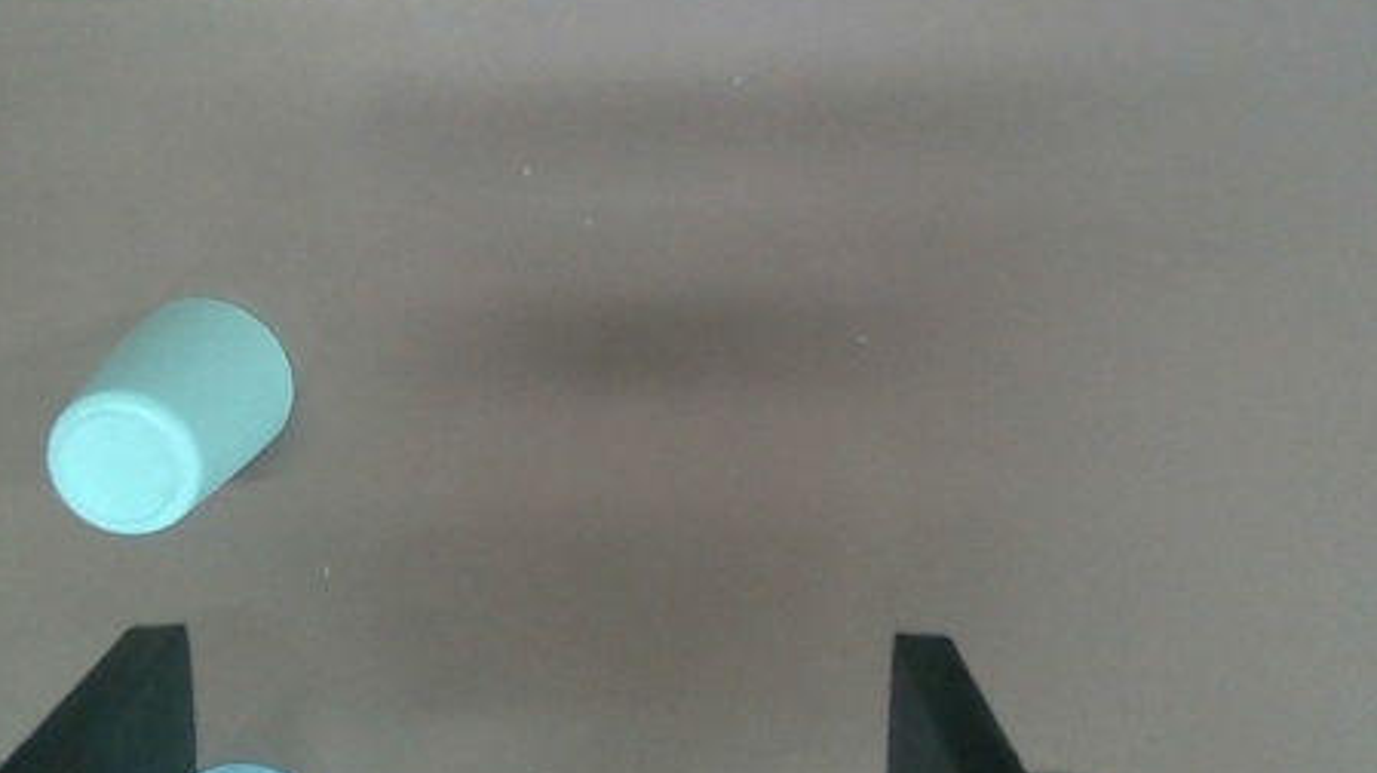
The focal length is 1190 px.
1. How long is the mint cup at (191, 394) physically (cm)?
10.0 cm
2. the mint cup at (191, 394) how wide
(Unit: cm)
6.4 cm
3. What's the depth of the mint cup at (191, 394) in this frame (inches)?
17.0 in
